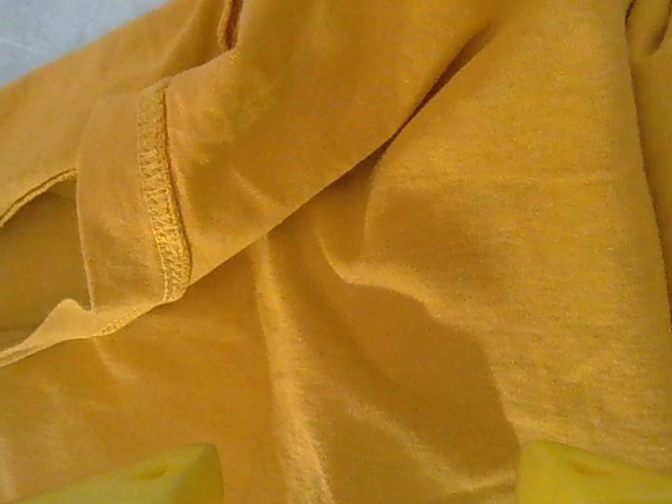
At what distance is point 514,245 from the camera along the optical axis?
139mm

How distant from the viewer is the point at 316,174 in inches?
5.75

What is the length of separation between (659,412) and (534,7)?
0.10 m

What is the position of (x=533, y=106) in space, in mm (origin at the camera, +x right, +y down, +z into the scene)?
(50, -37, 133)

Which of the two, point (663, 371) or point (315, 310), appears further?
point (315, 310)

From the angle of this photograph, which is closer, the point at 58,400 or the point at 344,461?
the point at 344,461

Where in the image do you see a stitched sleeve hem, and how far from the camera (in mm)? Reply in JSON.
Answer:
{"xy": [157, 201], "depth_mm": 135}

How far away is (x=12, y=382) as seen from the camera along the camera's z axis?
0.20 metres

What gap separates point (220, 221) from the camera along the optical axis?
0.14m

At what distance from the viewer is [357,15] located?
0.436 feet

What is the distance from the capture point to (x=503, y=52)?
133 mm

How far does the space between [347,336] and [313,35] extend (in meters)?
0.08

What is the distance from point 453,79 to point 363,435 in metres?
0.10

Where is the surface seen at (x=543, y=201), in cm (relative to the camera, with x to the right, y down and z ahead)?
(5.4, -1.3, 13.6)

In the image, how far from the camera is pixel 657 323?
0.12m

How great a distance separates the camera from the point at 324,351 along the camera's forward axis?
15.9 cm

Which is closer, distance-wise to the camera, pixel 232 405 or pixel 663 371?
pixel 663 371

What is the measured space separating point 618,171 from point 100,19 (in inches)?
6.85
